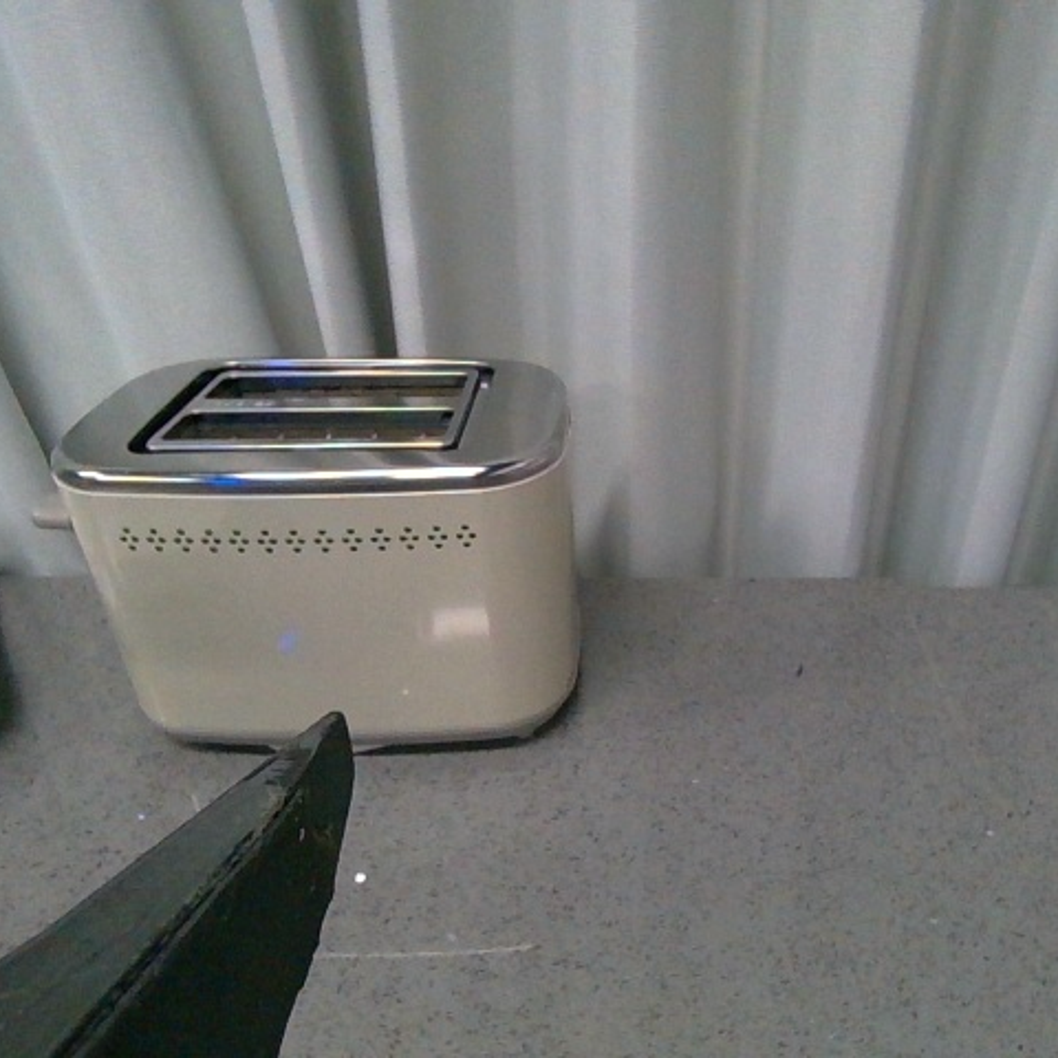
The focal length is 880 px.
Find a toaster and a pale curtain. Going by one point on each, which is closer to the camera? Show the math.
Toaster: pixel (338, 554), depth: about 41.6 cm
Pale curtain: pixel (909, 265), depth: about 55.5 cm
Comparison: 41.6 < 55.5
Closer: toaster
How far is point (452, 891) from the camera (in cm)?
41.8
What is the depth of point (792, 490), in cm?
64.6
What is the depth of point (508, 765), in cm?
49.0
